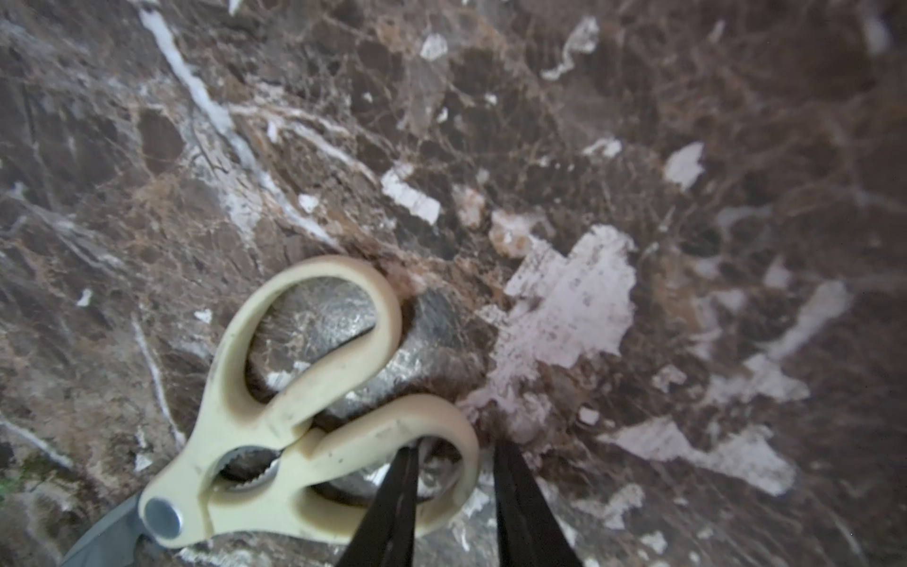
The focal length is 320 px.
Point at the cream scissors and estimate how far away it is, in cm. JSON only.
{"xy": [187, 506], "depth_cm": 10.9}
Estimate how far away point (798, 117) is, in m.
0.072
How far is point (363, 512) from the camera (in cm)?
10.8
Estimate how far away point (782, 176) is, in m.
0.074
